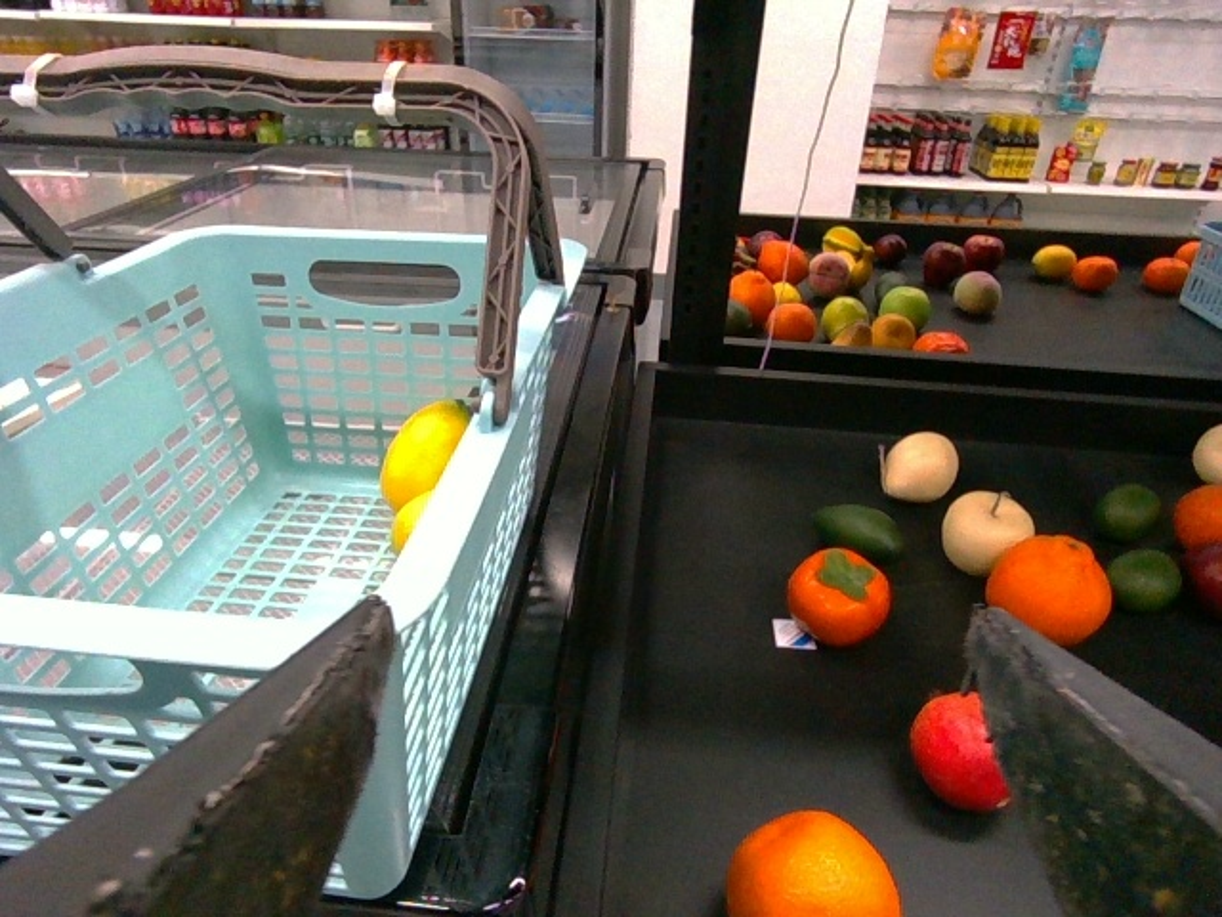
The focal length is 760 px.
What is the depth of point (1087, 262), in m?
1.551
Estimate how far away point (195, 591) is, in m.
0.471
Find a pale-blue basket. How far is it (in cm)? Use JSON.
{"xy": [193, 383], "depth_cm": 49.5}
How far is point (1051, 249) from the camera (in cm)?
160.8
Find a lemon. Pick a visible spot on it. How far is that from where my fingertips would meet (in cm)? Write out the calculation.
Where the fingertips would meet: at (676, 627), depth: about 10.2 cm
Lemon: at (424, 449), depth: about 49.7 cm
Ahead = object depth - fingertip depth = 49.7 - 10.2 = 39.5 cm
Right of the fingertips: about -12.9 cm
Down from the fingertips: about -3.3 cm
Total distance = sqrt(ahead^2 + right^2 + down^2) = sqrt(39.5^2 + (-12.9)^2 + (-3.3)^2) = 41.7 cm
